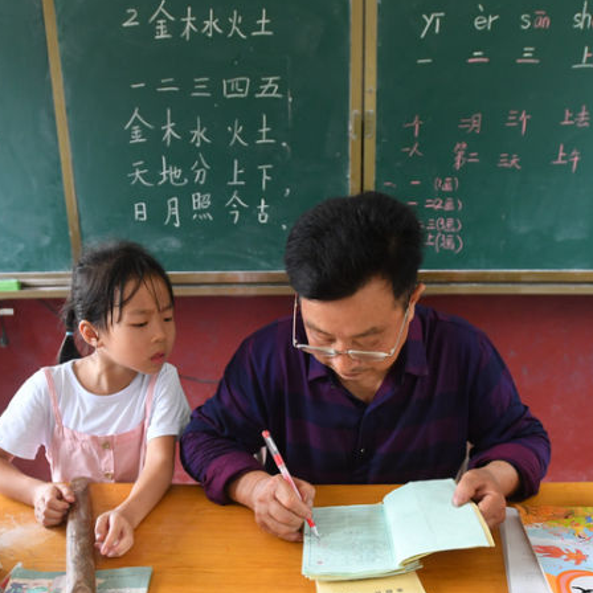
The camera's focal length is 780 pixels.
[request] I'm wondering whether the man wearing glasses is less wide than 20 centimeters. Answer in JSON.
[reply] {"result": false}
[request] How far are the wooden stick on desk at (81, 565) and the man wearing glasses at (363, 381) from each other? In centimeters, please. Answer in JSON.
[reply] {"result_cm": 52.1}
[request] Ranking the wooden stick on desk and the man wearing glasses by distance from the camera, which comes out farther? Answer in JSON.
[reply] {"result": "man wearing glasses"}
